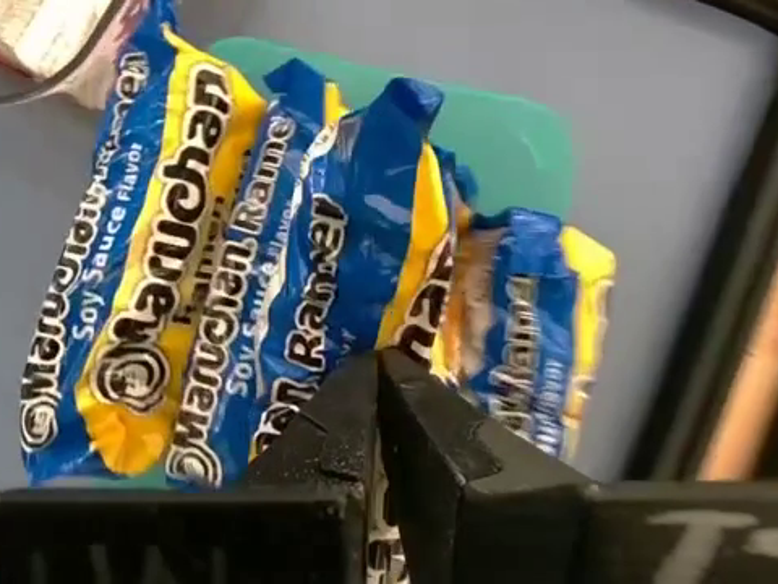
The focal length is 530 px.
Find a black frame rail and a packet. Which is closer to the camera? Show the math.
Black frame rail: at (722, 283), depth ≈ 23.4 cm
Packet: at (114, 339), depth ≈ 12.9 cm
Compare the depths: 12.9 < 23.4
Closer: packet
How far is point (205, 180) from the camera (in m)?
0.132
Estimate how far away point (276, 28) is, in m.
0.228
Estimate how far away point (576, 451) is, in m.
0.242
